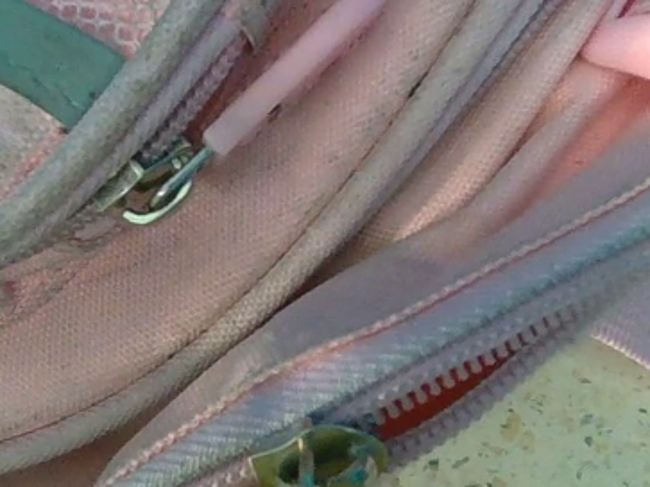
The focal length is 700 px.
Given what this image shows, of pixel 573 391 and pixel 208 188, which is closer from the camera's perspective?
pixel 208 188

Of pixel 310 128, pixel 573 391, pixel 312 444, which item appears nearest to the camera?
pixel 312 444

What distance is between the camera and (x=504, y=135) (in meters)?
0.110

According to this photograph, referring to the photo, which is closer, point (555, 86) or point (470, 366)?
point (470, 366)

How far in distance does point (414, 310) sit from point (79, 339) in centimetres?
5.0

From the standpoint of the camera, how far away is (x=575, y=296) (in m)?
0.092

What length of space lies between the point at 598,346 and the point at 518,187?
1.88 inches

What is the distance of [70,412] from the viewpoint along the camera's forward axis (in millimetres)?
104

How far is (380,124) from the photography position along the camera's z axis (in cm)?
10.1

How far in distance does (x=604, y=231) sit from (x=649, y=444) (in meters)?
0.062

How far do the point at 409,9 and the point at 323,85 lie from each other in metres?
0.015

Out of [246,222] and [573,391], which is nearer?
[246,222]

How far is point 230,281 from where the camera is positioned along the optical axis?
4.09 inches

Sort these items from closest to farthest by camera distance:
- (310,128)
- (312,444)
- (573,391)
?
(312,444) < (310,128) < (573,391)

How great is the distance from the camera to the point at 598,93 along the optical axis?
0.112 metres

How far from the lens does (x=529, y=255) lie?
9.4 cm

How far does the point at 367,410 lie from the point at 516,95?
5.5 cm

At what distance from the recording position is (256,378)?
8.7 centimetres

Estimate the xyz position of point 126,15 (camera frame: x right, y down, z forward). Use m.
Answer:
(-0.025, -0.028, 0.089)

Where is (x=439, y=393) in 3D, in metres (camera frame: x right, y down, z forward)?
(0.015, 0.019, 0.089)

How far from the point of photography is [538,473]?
13.4 centimetres

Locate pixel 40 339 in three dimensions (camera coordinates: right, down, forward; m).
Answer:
(-0.042, 0.014, 0.102)

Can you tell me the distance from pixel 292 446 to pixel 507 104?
0.203 ft
